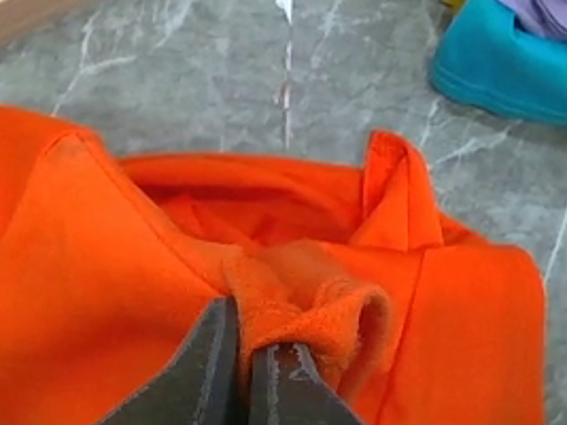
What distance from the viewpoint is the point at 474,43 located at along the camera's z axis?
44.4 cm

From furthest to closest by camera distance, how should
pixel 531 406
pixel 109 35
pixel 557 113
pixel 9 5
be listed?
pixel 557 113
pixel 109 35
pixel 531 406
pixel 9 5

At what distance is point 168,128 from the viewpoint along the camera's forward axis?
1.411 feet

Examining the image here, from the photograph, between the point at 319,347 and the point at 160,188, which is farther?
the point at 160,188

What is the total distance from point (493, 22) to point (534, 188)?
0.384 feet

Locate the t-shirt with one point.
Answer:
(60, 262)

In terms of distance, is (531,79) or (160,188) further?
(531,79)

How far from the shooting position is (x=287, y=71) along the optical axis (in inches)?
18.12

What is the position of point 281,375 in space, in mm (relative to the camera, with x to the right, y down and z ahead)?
(0, 21, 106)

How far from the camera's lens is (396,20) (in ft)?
1.609

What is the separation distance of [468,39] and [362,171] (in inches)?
3.59

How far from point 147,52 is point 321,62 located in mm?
98

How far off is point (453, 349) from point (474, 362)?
13 millimetres

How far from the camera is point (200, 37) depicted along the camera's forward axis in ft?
1.462

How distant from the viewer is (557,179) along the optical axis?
510 millimetres

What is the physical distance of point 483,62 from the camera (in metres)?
0.449

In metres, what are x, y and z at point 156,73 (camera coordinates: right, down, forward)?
(-0.066, -0.072, 0.433)

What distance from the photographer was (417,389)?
36.8 cm
